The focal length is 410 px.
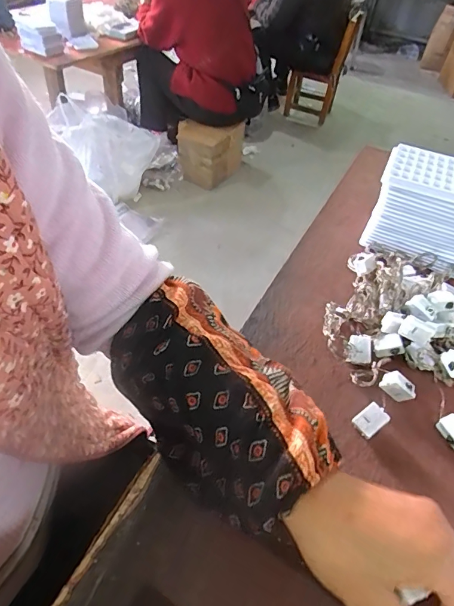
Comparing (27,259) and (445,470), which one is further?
(445,470)

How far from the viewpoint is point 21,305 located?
0.763 ft

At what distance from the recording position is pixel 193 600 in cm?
26.8

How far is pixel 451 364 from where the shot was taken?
379mm

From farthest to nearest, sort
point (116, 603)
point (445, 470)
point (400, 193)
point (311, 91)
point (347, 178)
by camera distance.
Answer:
1. point (311, 91)
2. point (347, 178)
3. point (400, 193)
4. point (445, 470)
5. point (116, 603)

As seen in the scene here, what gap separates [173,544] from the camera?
0.950 ft

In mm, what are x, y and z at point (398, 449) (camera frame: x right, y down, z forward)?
(147, 125, 354)

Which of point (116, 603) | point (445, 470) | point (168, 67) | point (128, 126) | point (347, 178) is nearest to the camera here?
point (116, 603)

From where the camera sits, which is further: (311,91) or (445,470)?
(311,91)

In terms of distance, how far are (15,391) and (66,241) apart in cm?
9.7

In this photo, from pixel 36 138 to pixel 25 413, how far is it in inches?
6.60

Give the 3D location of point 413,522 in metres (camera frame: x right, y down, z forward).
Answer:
(0.103, 0.121, 0.230)

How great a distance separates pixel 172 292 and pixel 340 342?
7.26 inches

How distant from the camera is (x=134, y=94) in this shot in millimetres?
2253

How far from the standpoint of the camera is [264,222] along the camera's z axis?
6.277 ft

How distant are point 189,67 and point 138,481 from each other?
1.655m

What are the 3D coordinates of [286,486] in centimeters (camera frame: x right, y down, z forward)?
(3.4, 10.4, 23.5)

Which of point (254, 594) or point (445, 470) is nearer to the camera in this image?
point (254, 594)

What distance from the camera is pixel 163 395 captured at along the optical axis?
0.985 feet

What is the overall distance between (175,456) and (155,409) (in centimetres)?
4.0

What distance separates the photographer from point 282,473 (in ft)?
0.786

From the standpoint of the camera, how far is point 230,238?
6.205ft

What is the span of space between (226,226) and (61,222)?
1.683 m
